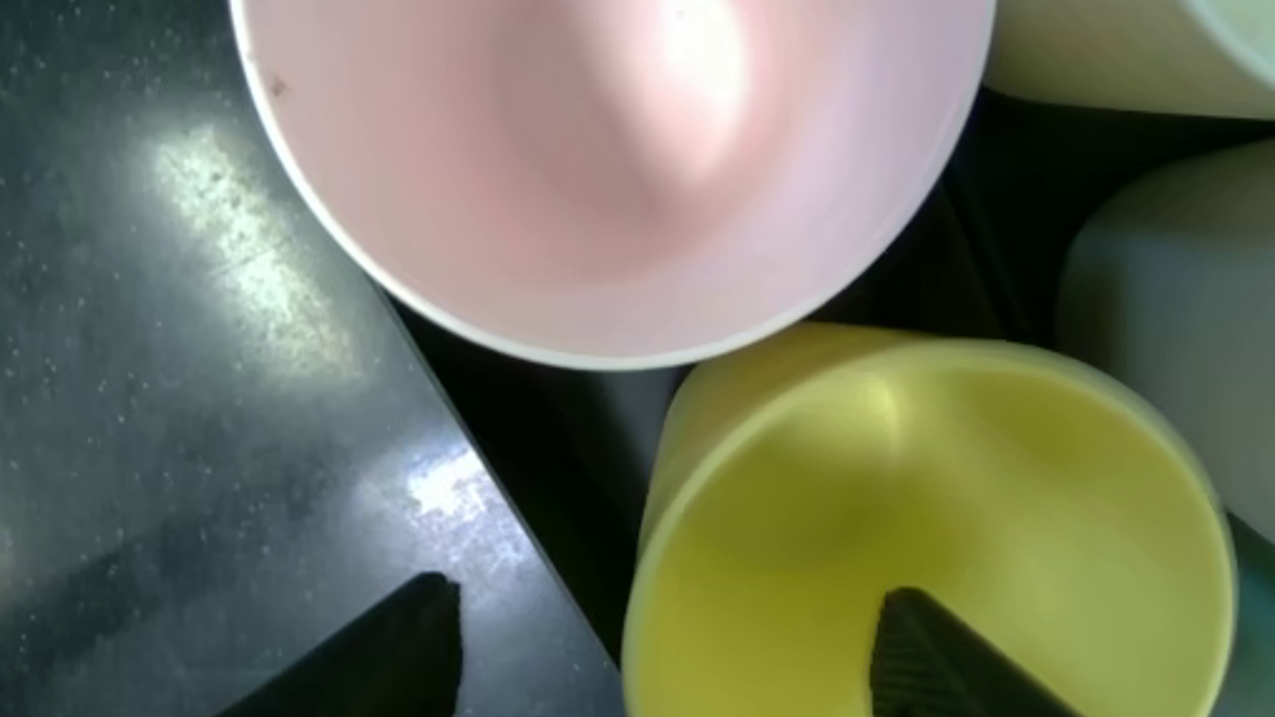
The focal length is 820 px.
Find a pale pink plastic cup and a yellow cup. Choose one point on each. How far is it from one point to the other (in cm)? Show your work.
Pale pink plastic cup: pixel (612, 127), depth ≈ 15.6 cm
Yellow cup: pixel (1027, 529), depth ≈ 12.2 cm
Offset across the image ≈ 9.5 cm
Depth offset = 15.6 - 12.2 = 3.4 cm
Straight-line distance = √(offset across the image² + depth offset²) = √(9.5² + 3.4²) = 10.1 cm
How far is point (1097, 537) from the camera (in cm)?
11.1
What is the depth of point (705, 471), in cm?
9.1
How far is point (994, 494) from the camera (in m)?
0.128
